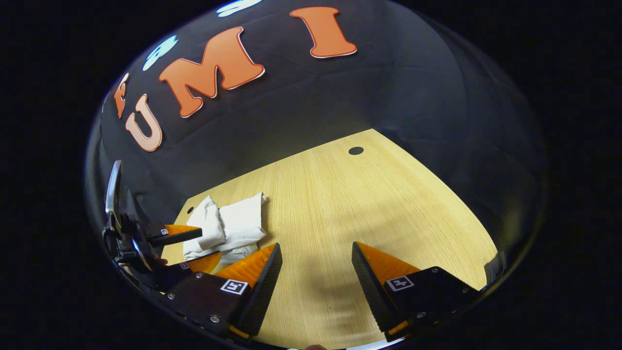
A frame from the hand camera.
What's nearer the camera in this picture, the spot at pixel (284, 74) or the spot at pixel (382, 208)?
The spot at pixel (382, 208)
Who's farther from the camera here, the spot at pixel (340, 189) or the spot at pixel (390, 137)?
The spot at pixel (390, 137)
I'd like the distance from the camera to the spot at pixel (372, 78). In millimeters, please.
434 mm
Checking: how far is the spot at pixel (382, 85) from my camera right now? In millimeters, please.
459 mm
